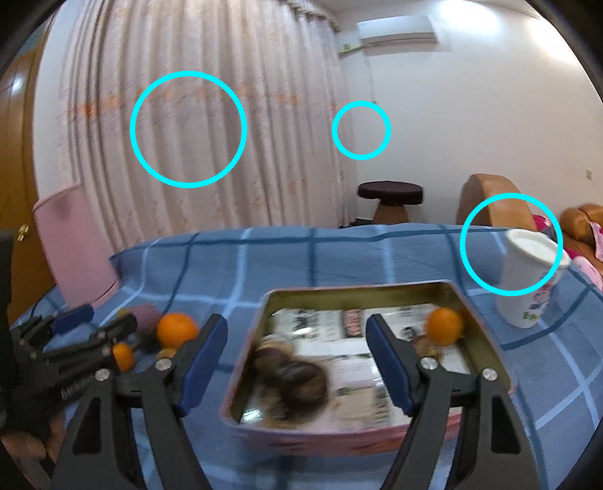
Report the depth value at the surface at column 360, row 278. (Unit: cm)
approx. 29.8 centimetres
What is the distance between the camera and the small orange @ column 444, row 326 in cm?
approx. 17.7 centimetres
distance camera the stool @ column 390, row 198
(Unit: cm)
approx. 179.9 centimetres
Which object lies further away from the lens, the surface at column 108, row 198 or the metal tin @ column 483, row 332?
the surface at column 108, row 198
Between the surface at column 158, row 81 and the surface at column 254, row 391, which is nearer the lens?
the surface at column 254, row 391
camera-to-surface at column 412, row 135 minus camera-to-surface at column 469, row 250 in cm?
approx. 160.8 centimetres
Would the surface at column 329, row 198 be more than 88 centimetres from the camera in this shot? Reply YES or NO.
YES
